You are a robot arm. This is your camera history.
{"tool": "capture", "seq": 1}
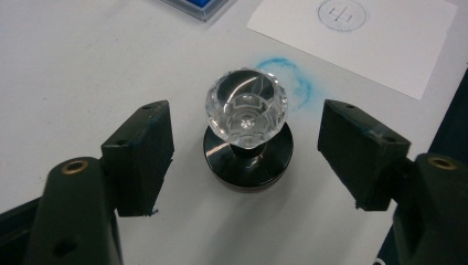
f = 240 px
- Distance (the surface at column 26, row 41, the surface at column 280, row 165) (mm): 250
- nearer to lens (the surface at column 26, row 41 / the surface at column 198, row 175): surface at column 198, row 175
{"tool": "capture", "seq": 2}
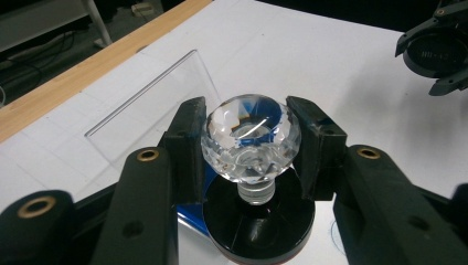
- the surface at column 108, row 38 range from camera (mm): 1605
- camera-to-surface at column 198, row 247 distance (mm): 213
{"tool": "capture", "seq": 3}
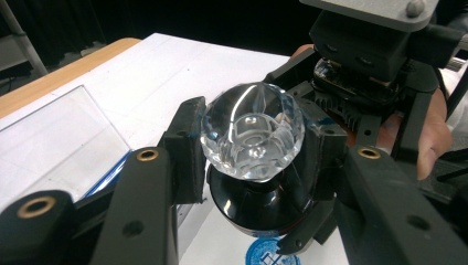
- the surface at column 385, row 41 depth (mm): 100
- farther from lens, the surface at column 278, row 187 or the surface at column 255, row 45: surface at column 255, row 45
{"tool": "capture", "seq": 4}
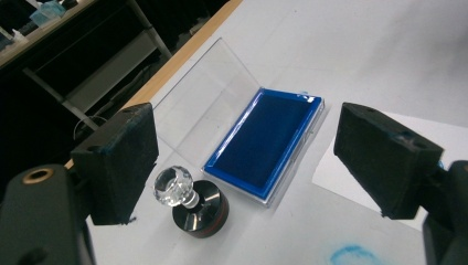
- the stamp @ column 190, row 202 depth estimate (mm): 219
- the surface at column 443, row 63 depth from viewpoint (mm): 255
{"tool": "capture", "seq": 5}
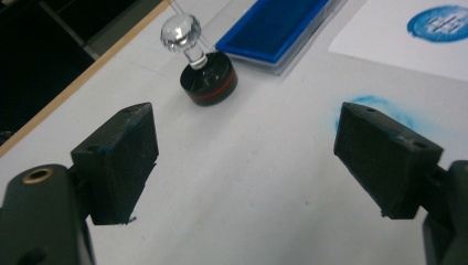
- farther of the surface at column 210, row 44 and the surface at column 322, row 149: surface at column 210, row 44
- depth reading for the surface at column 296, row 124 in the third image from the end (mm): 92
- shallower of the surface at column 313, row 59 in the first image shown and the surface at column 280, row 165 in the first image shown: surface at column 280, row 165 in the first image shown
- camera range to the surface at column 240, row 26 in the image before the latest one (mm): 489
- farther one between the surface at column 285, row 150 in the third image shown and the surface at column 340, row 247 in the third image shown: surface at column 340, row 247 in the third image shown
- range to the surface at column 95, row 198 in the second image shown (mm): 71
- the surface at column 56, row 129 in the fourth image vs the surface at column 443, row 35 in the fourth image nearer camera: surface at column 443, row 35 in the fourth image
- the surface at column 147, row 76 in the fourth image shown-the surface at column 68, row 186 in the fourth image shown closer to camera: surface at column 68, row 186 in the fourth image shown
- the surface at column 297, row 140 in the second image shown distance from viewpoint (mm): 94
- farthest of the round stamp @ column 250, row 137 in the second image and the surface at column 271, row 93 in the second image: surface at column 271, row 93 in the second image
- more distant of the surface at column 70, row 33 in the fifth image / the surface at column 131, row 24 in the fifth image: surface at column 131, row 24 in the fifth image
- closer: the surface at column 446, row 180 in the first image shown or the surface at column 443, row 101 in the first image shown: surface at column 446, row 180 in the first image shown
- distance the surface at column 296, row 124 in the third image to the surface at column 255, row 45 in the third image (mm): 761
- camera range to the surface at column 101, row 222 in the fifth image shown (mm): 72
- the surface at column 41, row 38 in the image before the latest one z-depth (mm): 1048
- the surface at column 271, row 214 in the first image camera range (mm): 144
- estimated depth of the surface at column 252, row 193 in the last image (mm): 164
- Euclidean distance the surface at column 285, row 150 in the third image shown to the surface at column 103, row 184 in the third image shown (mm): 208
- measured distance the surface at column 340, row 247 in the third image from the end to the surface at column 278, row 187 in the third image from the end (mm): 146
